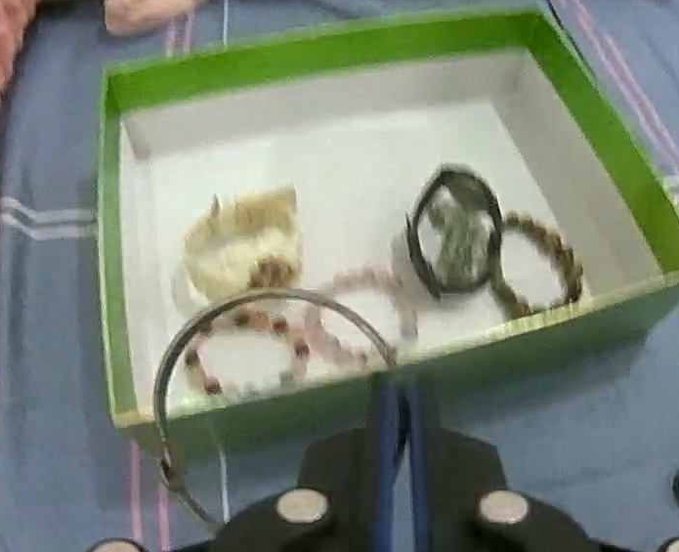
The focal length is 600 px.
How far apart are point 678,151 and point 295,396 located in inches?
13.06

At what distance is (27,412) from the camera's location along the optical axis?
290 millimetres

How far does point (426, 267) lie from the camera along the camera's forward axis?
0.317 m

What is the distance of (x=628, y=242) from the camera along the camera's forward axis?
31.2 centimetres

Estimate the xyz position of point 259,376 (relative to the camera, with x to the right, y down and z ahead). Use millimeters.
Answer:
(-41, 51, 302)

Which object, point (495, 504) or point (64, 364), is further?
point (64, 364)

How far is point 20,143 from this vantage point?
376mm

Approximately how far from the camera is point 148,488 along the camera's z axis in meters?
0.275

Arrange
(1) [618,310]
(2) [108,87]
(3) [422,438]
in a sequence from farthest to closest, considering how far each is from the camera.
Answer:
(2) [108,87] → (1) [618,310] → (3) [422,438]

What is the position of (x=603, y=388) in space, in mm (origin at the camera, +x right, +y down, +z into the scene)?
(140, 62, 297)

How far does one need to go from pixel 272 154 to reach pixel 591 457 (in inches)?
10.22

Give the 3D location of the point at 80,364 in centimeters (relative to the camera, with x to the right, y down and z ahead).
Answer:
(-14.2, 5.0, 30.6)

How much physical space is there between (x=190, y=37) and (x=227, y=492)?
0.339m

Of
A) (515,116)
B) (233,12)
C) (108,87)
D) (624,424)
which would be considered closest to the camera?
(624,424)

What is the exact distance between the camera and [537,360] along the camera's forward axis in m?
0.285

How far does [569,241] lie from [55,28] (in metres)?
0.445

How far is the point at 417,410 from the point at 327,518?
3.5cm

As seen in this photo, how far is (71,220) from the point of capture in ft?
1.156

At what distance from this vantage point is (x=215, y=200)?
1.071 ft

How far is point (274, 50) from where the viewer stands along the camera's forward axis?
1.084 feet

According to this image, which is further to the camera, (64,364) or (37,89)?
(37,89)

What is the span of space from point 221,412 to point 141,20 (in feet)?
1.126
